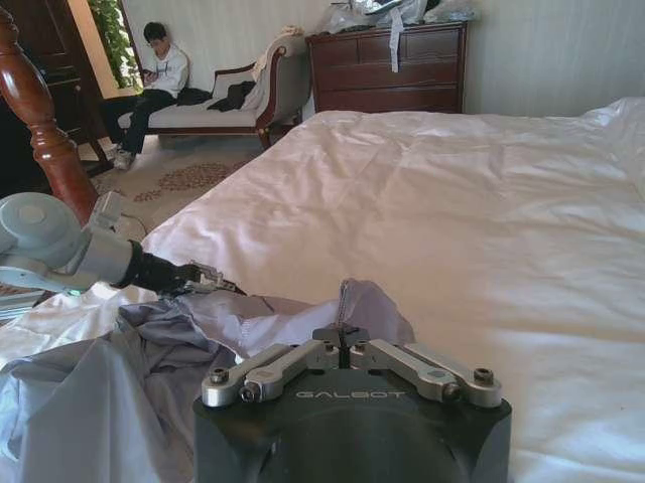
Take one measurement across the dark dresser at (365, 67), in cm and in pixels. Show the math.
Physical size ≈ 114.6 cm
Edges: (311, 67), (464, 67)
Size in the image = 464 − 311 = 153 px
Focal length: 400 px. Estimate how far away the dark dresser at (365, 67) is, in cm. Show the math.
Distance from the camera = focal length × physical size / size in the image = 400 × 114.6 / 153 = 299.6 cm
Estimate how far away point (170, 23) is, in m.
3.909
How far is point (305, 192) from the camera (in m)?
1.025
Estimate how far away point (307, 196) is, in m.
1.002
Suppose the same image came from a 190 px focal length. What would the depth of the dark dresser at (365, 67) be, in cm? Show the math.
Distance from the camera = focal length × physical size / size in the image = 190 × 114.6 / 153 = 142.3 cm
